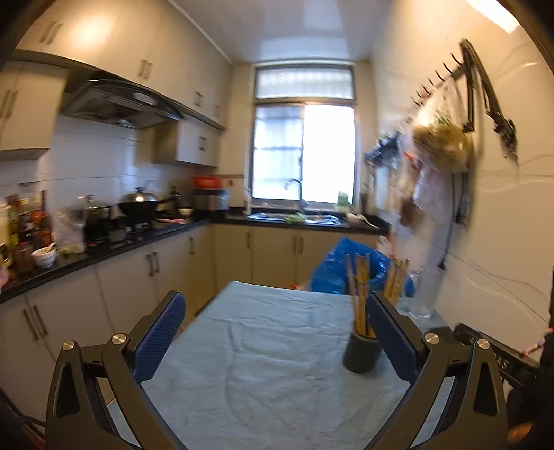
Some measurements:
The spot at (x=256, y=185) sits two hundred thirty-two centimetres from the camera.
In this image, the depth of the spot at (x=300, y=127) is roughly two hundred ten centimetres.
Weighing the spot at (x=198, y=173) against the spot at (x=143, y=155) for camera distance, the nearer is the spot at (x=143, y=155).
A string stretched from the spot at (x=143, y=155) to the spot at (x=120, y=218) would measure fifty-eight centimetres.
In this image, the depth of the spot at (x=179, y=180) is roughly one hundred ninety-eight centimetres.
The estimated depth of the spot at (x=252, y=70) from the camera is one hundred ninety-five centimetres.
